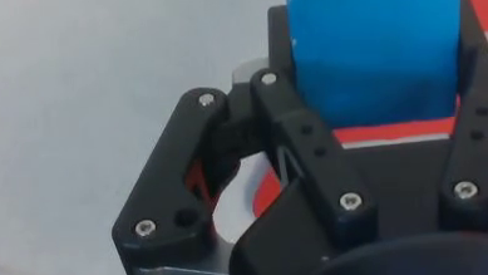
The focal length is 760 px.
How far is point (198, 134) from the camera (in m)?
0.175
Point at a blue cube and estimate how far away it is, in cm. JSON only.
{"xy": [348, 47], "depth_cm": 19.1}
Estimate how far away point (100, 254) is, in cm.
55.8
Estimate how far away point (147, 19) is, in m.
0.427
